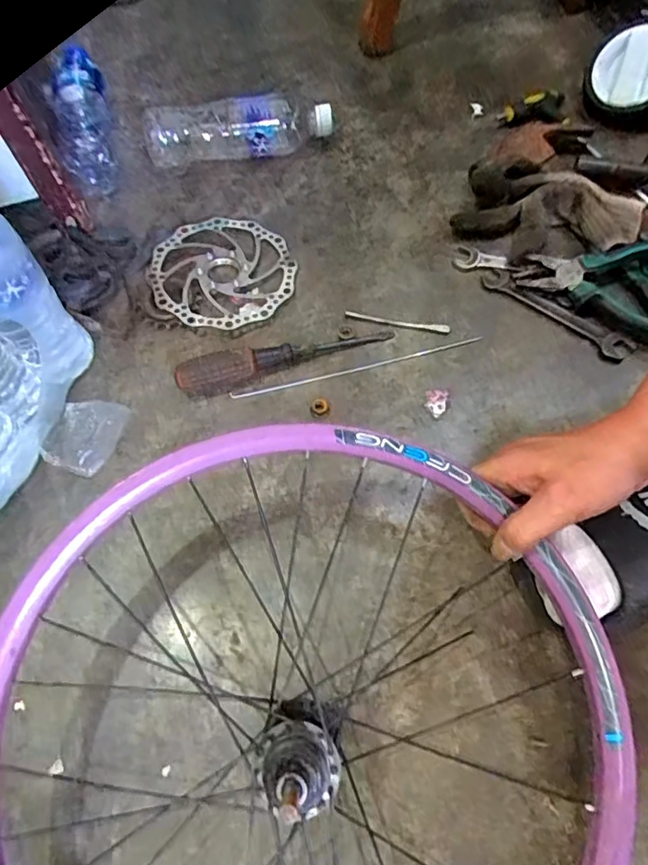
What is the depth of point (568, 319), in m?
0.55
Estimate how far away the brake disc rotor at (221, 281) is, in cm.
59.1
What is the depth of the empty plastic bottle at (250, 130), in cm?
65.1
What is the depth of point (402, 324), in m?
0.56
